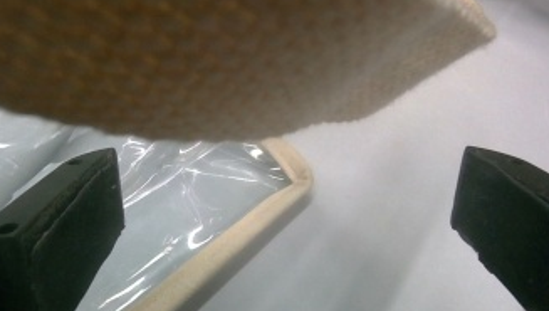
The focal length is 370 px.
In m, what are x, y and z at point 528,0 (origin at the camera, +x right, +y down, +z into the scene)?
(0.265, -0.162, 0.392)

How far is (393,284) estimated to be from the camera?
0.509 ft

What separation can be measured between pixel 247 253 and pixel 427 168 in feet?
0.373

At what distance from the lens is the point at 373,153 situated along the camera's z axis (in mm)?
201

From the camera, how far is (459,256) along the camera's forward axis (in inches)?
6.78

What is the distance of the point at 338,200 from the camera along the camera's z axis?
17.5cm

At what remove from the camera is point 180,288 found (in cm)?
12.3

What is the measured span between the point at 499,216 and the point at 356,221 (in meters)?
0.095

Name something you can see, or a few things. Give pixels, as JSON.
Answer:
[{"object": "cream fabric band", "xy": [145, 31]}]

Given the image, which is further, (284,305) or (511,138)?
(511,138)

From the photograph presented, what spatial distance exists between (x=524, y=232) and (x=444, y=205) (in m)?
0.124

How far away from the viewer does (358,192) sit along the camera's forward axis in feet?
0.595

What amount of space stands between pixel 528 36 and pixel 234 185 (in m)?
0.325

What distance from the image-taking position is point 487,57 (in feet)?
0.973

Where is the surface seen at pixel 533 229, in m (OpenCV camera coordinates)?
(0.047, 0.013, 0.070)

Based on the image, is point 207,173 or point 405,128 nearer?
point 207,173

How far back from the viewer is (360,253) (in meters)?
0.161

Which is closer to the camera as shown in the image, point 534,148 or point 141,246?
point 141,246
